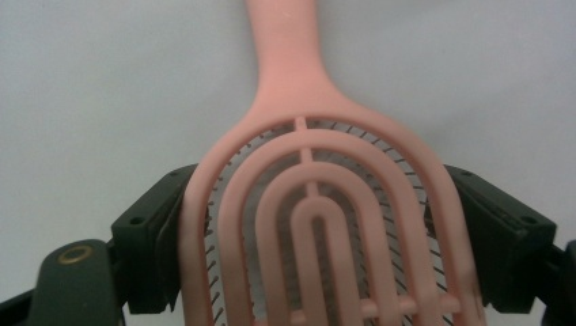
Euclidean the pink hairbrush at pixel <292, 68>–the spot at pixel <2, 106> (cm): 11.5
the pink hairbrush at pixel <292, 68> z-depth (cm): 8.3
range to the spot at pixel <2, 106> (cm): 11.3
camera distance the spot at pixel <535, 101> minus the spot at pixel <343, 309> (cm): 4.6
the spot at pixel <166, 235> distance to camera (cm): 7.0
the spot at pixel <508, 166> distance to camera (cm): 11.3
